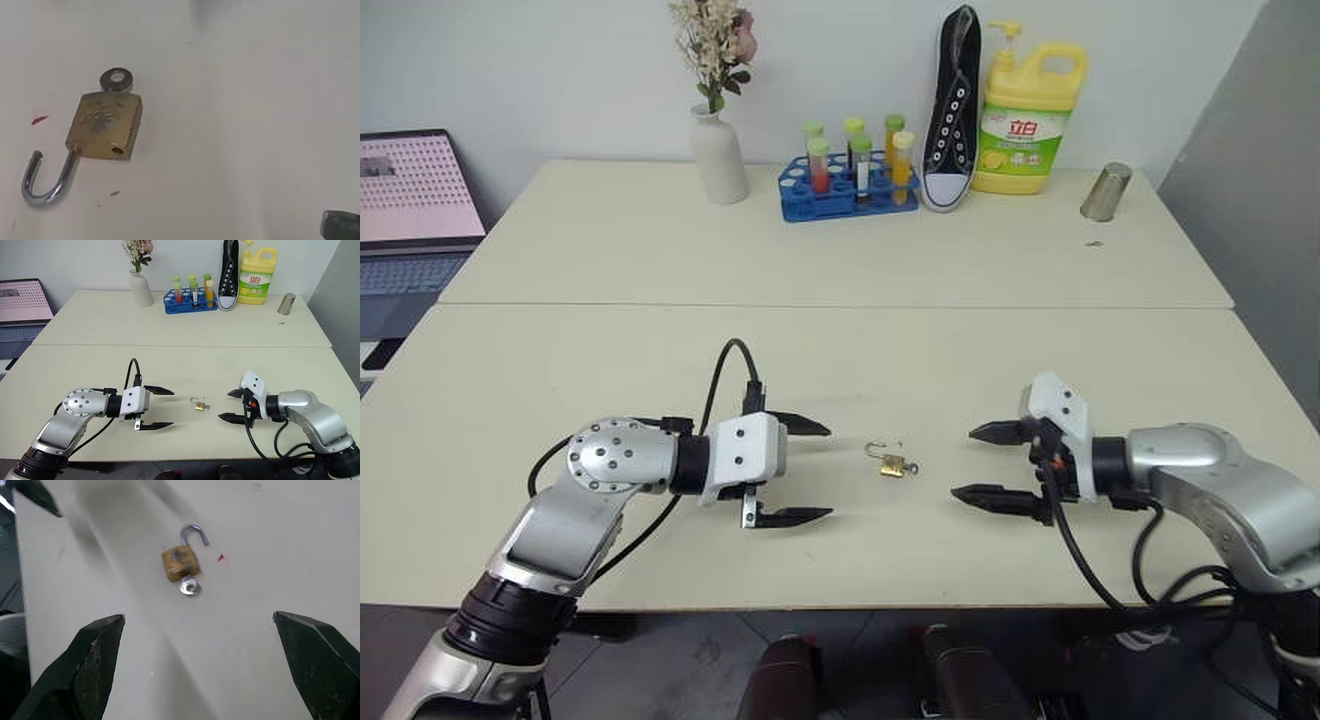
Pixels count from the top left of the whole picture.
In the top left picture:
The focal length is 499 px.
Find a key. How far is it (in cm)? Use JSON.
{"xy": [115, 79], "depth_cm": 19.2}
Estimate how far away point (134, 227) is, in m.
0.160
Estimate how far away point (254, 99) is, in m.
0.172
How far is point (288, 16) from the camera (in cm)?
18.7
